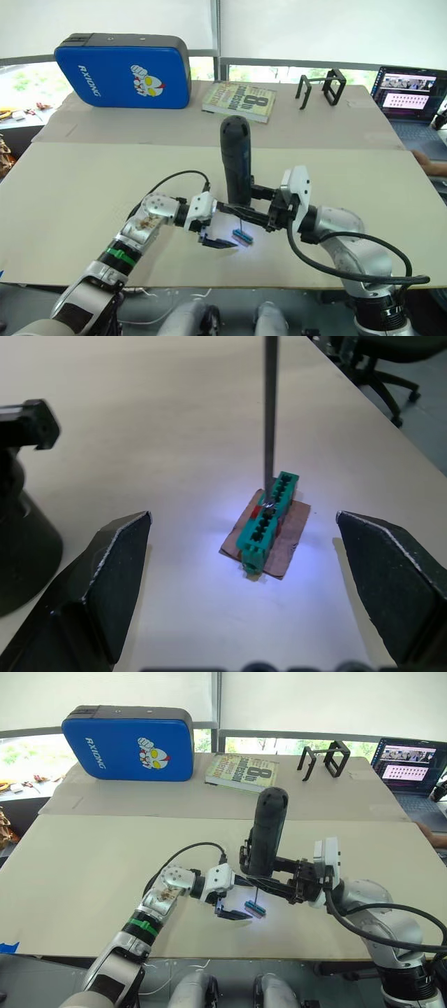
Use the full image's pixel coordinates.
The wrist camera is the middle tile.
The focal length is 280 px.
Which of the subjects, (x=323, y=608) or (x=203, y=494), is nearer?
(x=323, y=608)

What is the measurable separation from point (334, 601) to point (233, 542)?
43mm

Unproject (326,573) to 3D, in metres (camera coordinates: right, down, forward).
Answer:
(0.039, 0.026, 0.104)

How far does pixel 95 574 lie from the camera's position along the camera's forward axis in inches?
2.42

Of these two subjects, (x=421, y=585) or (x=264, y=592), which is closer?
(x=421, y=585)

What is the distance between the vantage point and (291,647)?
0.290 feet

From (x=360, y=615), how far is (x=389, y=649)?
0.92 inches

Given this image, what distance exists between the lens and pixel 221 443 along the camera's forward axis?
0.524 feet

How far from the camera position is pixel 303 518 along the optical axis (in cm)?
12.0

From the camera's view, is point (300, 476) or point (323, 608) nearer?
point (323, 608)

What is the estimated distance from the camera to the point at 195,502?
13.0cm

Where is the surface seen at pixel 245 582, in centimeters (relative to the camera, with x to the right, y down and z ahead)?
(0.8, 3.0, 10.4)

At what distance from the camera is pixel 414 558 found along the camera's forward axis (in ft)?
0.212

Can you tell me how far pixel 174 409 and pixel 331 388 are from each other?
119 mm

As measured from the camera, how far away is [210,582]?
0.104 m

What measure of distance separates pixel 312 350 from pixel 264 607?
9.95 inches

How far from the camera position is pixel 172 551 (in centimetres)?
11.3
